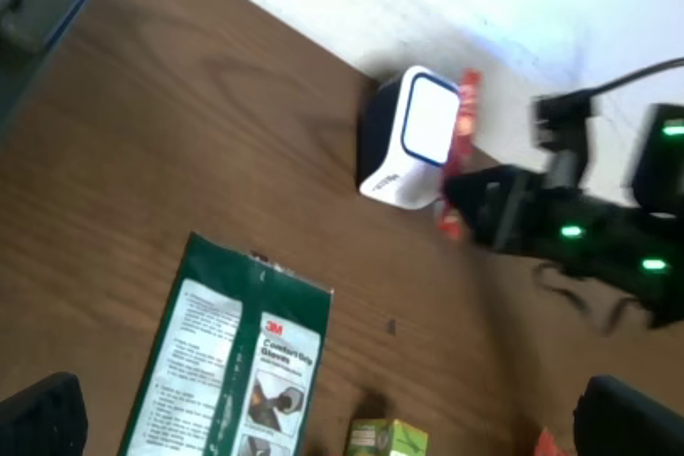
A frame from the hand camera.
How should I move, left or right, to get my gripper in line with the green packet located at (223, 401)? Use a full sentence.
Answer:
The green packet located at (223, 401) lies to the gripper's left.
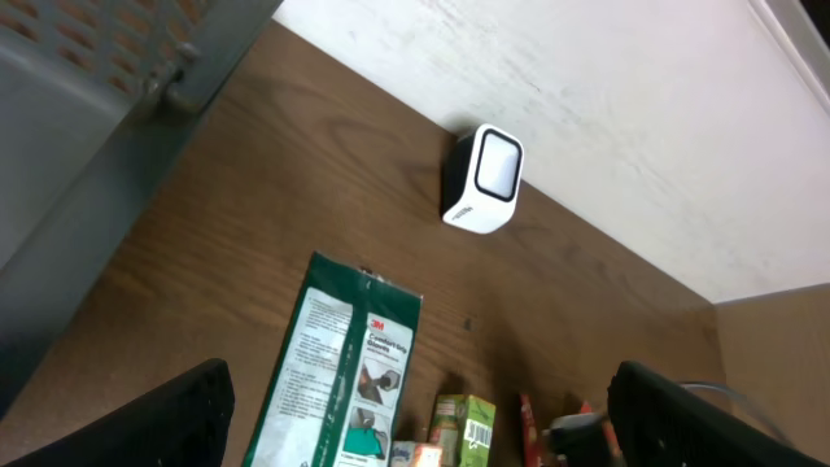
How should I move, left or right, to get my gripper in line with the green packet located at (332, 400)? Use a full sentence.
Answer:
The green packet located at (332, 400) lies to the gripper's left.
